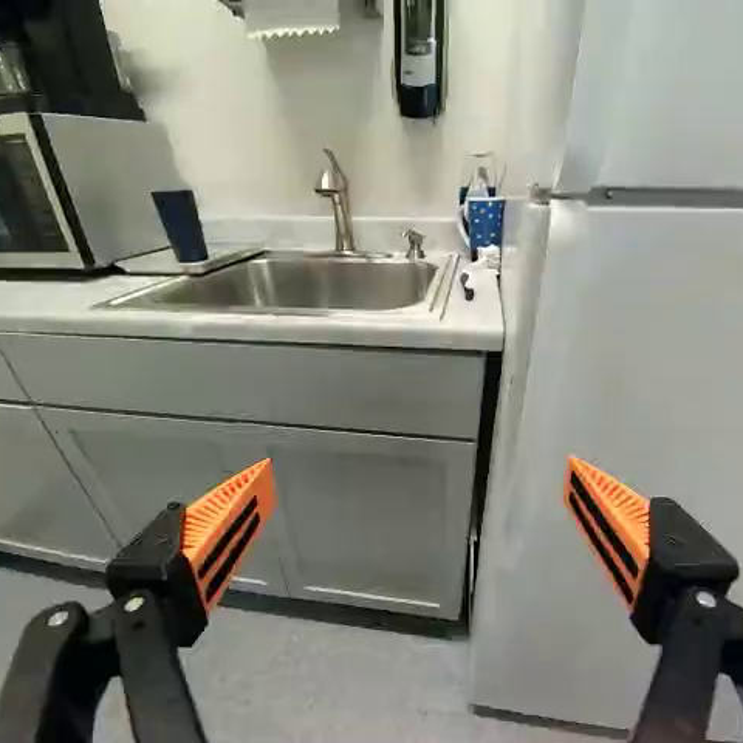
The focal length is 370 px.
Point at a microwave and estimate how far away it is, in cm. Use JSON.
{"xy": [47, 189], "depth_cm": 70.0}
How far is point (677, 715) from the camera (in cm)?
7.8
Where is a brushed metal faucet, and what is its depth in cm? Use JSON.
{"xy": [332, 184], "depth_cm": 75.6}
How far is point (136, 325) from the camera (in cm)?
60.3
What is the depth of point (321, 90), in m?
0.917
